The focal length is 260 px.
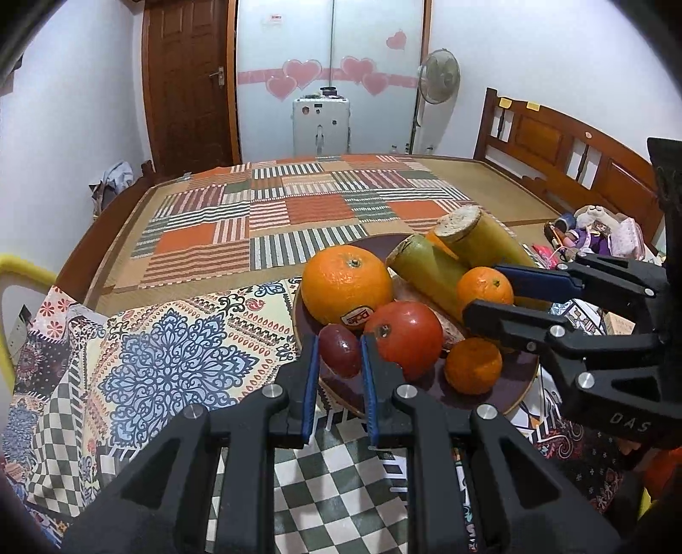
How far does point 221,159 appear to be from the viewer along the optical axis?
2.186m

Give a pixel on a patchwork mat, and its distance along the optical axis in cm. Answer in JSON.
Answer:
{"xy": [273, 217], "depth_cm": 70.0}

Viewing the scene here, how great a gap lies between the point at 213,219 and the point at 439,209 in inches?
27.50

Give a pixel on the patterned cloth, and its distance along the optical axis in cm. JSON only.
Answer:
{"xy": [179, 354], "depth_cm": 17.3}

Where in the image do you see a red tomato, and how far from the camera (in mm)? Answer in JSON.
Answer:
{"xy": [409, 337], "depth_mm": 131}

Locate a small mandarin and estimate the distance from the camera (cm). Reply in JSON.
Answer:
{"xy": [486, 288], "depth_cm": 11.6}

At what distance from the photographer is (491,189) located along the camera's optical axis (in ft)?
3.387

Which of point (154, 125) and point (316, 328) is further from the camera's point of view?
point (154, 125)

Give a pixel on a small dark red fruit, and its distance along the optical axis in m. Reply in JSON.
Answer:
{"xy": [339, 362], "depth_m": 0.111}

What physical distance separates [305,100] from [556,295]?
1.681 metres

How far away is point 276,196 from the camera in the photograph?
0.807 m

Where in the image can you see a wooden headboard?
[567,145]

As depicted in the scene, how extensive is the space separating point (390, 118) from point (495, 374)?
2227 millimetres

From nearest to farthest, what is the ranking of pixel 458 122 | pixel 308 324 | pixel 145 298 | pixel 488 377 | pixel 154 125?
pixel 488 377 → pixel 308 324 → pixel 145 298 → pixel 458 122 → pixel 154 125

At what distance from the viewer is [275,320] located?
204 millimetres

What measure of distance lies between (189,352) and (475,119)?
1928mm

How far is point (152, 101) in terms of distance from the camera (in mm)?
1540

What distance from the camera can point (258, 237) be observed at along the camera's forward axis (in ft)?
2.043

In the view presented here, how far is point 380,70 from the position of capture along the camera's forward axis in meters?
1.576

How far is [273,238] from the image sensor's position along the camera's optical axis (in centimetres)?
62.2

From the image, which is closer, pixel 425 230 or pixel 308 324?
pixel 308 324

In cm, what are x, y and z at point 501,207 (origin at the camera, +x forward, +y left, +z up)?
(88.4, -64.0, 27.1)

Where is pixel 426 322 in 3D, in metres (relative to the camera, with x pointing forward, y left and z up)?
(0.135, -0.045, -0.026)
